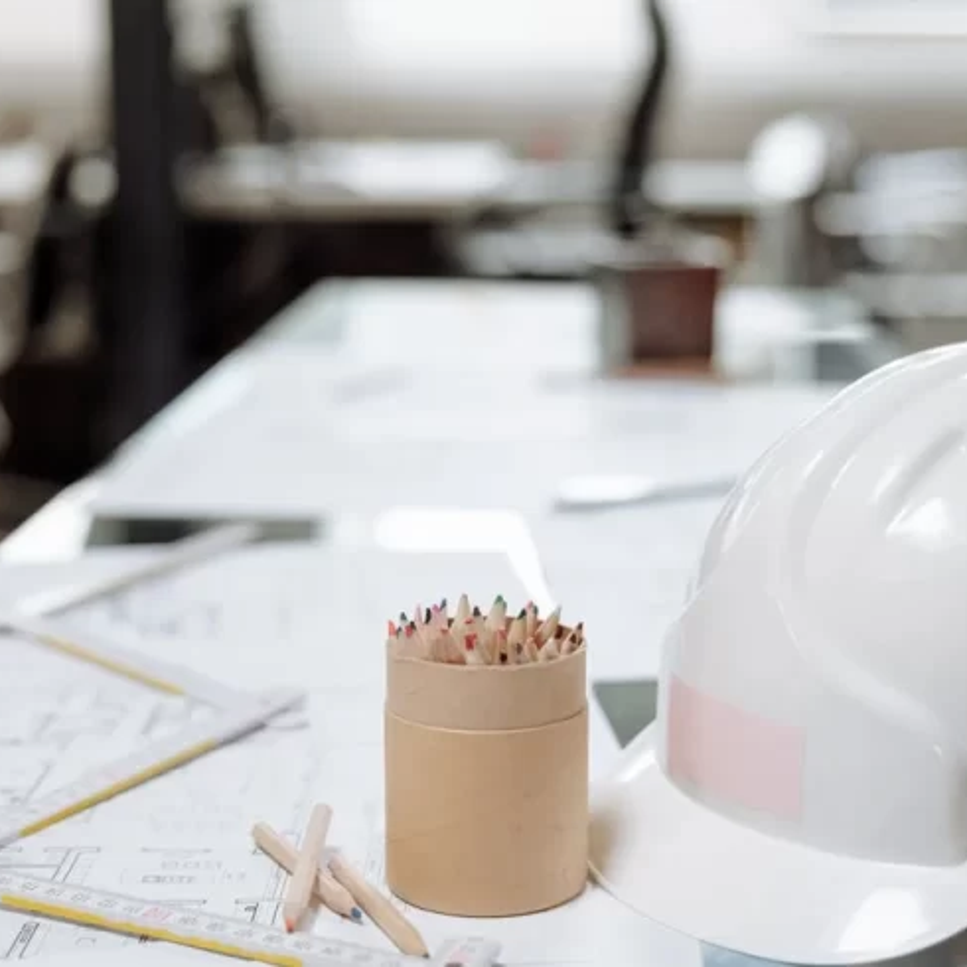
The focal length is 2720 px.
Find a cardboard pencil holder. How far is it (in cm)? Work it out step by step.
Location: (486, 784)
Opposite edges: (484, 916), (488, 666)
Size in pixels = √((488 − 484)² + (916 − 666)²) = 250 px
Physical size ≈ 9.6 cm
Depth = focal length × physical size / size in pixels = 2720 × 9.6 / 250 = 104.4 cm
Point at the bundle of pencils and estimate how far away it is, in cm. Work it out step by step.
Location: (482, 634)
Opposite edges: (389, 632), (585, 638)
Size in pixels = √((585 − 389)² + (638 − 632)²) = 196 px
Physical size ≈ 7.5 cm
Depth = focal length × physical size / size in pixels = 2720 × 7.5 / 196 = 104.1 cm
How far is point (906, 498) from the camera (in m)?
1.04
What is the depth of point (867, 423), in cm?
107.0
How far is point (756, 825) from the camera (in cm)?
107.2
